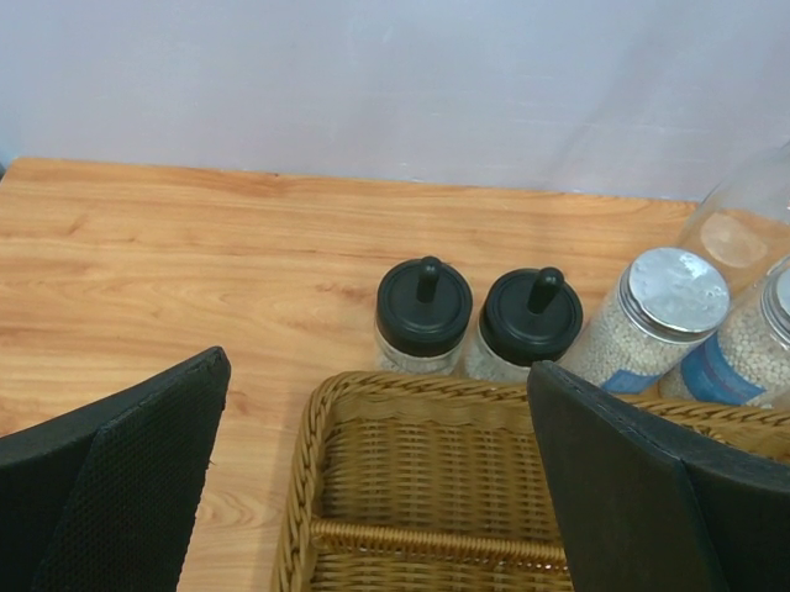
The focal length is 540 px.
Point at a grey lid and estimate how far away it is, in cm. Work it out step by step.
Position in the image: (678, 286)
Edges: (635, 261), (722, 319)
Size in the image = √((722 - 635)² + (319 - 261)²) = 105 px
Actual size ≈ 5.5 cm
Depth = focal length · actual size / size in the image = 540 · 5.5 / 105 = 28.3 cm
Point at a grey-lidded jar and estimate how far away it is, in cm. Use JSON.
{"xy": [661, 313], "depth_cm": 29.0}
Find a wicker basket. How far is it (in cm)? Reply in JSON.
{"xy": [420, 511], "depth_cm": 37.2}
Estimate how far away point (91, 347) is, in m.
0.44
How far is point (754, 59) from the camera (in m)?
0.39
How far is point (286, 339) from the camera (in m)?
0.45
